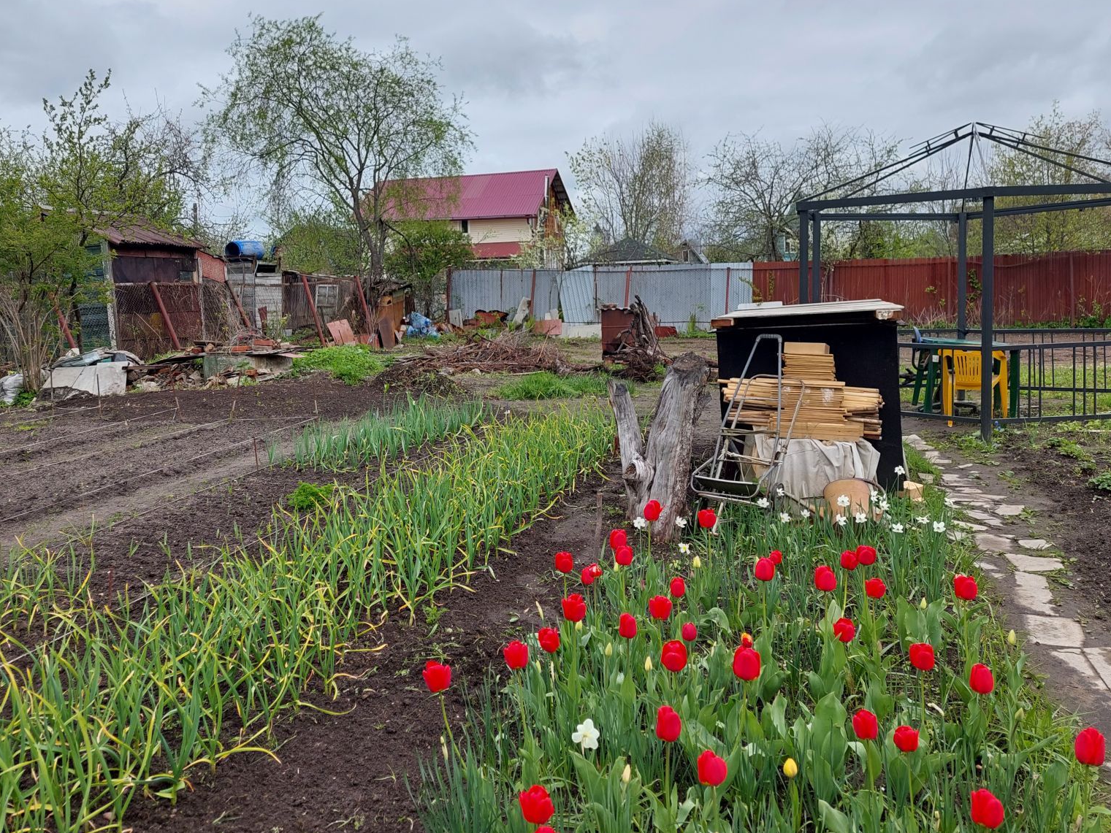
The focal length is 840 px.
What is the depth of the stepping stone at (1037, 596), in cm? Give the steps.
Opposite edges: (1034, 574), (1034, 612)
True size ≈ 17.5 cm
Size in pixels = 612 − 574 = 38 px
Distance = focal length × true size ÷ size in pixels = 840 × 17.5 ÷ 38 = 386.8 cm
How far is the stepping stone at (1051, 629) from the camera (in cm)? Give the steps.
Opposite edges: (1027, 629), (1084, 634)
True size ≈ 23.4 cm
Size in pixels = √((1084 − 1027)² + (634 − 629)²) = 57 px
Distance = focal length × true size ÷ size in pixels = 840 × 23.4 ÷ 57 = 344.8 cm
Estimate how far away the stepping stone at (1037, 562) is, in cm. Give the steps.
Opposite edges: (1006, 558), (1063, 564)
True size ≈ 28.6 cm
Size in pixels = √((1063 − 1006)² + (564 − 558)²) = 57 px
Distance = focal length × true size ÷ size in pixels = 840 × 28.6 ÷ 57 = 421.5 cm
